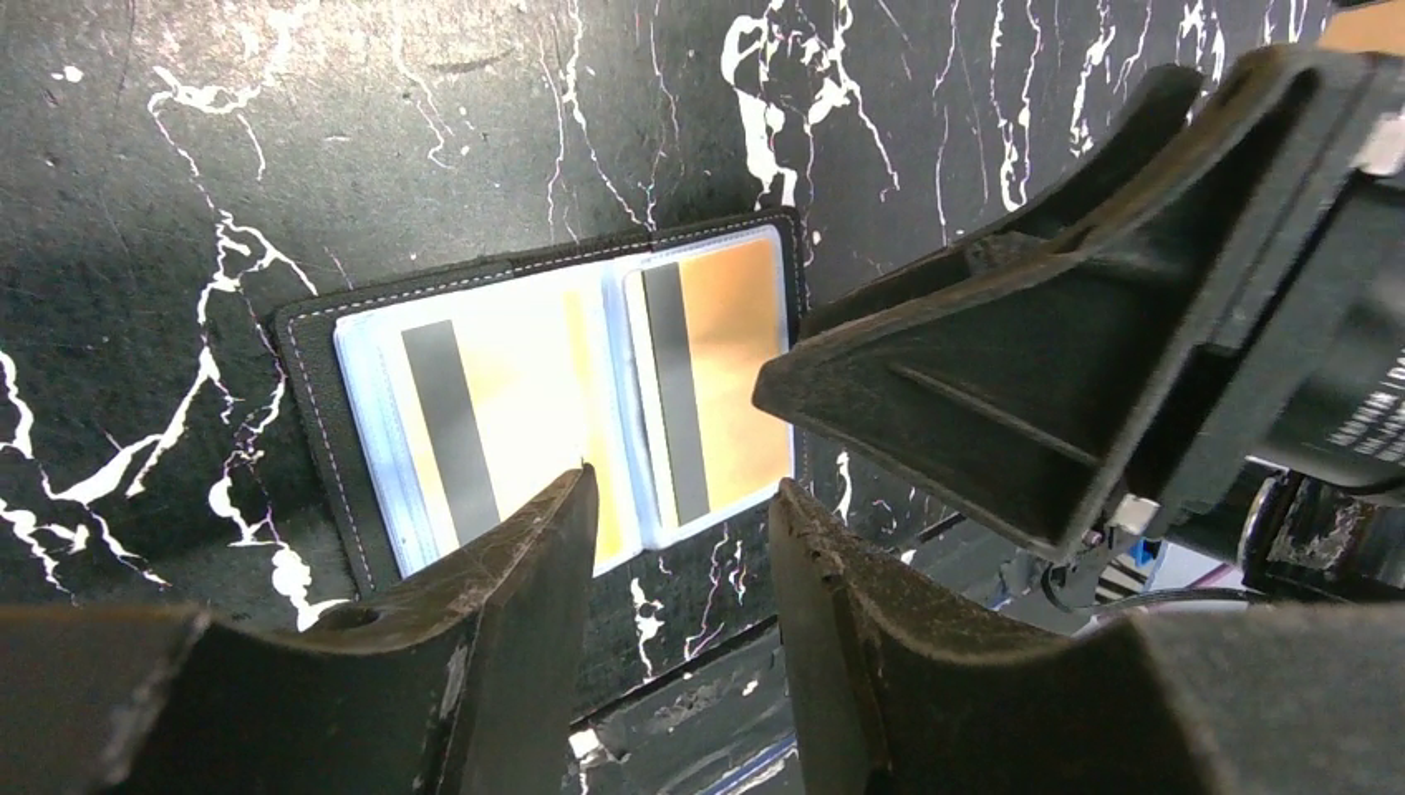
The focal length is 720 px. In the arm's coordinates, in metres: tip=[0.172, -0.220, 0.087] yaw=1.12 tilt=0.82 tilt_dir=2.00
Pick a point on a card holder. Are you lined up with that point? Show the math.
Card holder: pixel (504, 368)
Spot straight below the gripper: (549, 415)
Gap right in the image ≈ -0.013 m
Gap up in the image ≈ 0.015 m
Image right, in the arm's axes = (cos(yaw), sin(yaw)) = (cos(1.12), sin(1.12)) = (0.436, 0.900)
Image up, in the arm's axes = (-sin(yaw), cos(yaw)) = (-0.900, 0.436)
Move = gap right × image right + gap up × image up = -0.013 × (0.436, 0.900) + 0.015 × (-0.900, 0.436) = (-0.019, -0.005) m
Target = tip + move = (0.172, -0.220) + (-0.019, -0.005) = (0.153, -0.225) m
Distance to move = √((-0.019)² + (-0.005)²) = 0.01965 m
Lined up (within 0.02 m)? 0.01965 < 0.02, so yes
